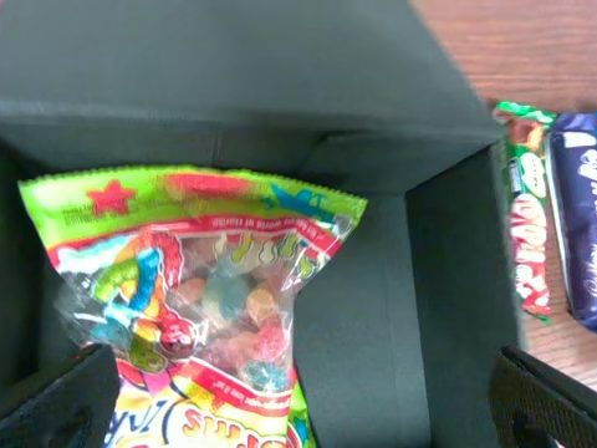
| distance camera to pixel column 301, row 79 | 16 cm |
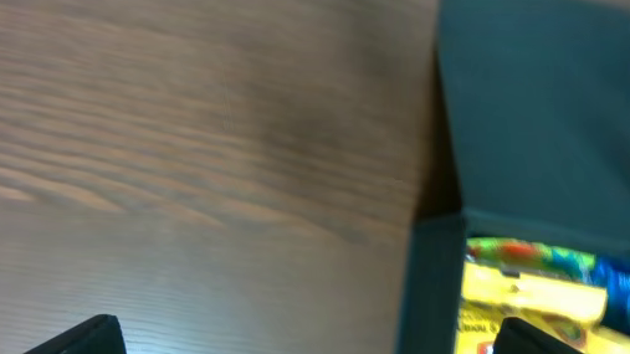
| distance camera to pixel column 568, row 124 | 32 cm |
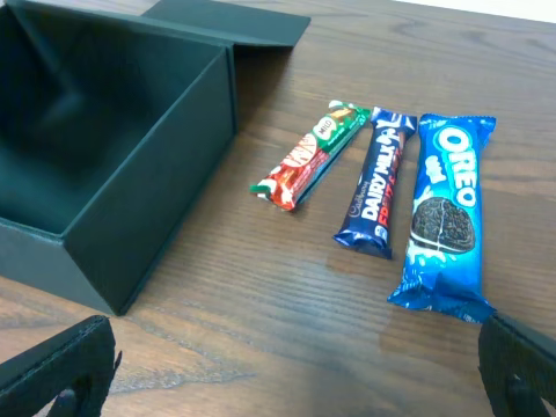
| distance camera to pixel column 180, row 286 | 24 cm |
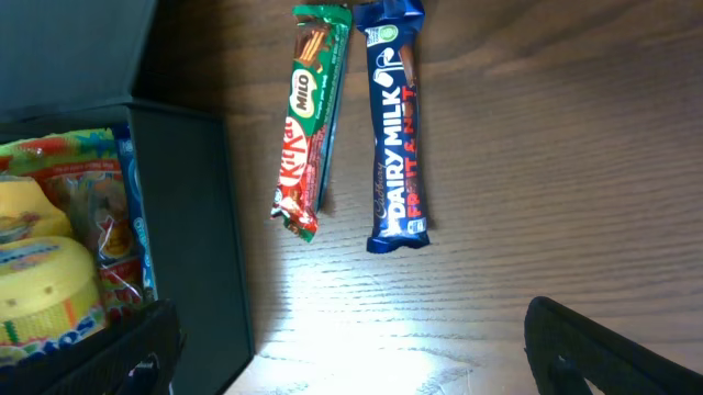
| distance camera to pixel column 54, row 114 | 19 cm |
